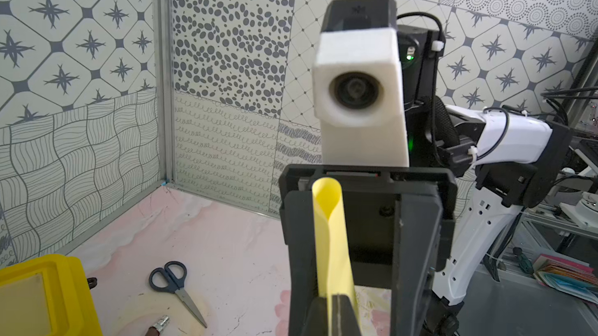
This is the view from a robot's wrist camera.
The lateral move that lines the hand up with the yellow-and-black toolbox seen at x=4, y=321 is 0.350 m left.
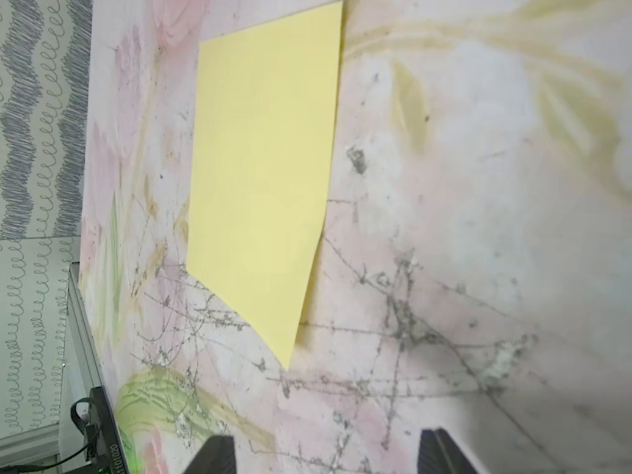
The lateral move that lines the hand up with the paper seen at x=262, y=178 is 0.027 m left.
